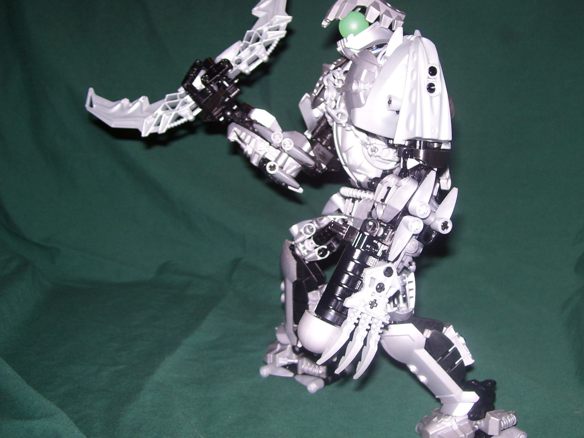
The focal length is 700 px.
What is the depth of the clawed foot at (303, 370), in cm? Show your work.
Endpoints: (264, 356), (327, 377)
True size: about 4.4 cm
Size in pixels = sqrt((327 - 264)^2 + (377 - 356)^2) = 66 px
Depth = focal length * true size / size in pixels = 700 * 4.4 / 66 = 46.7 cm
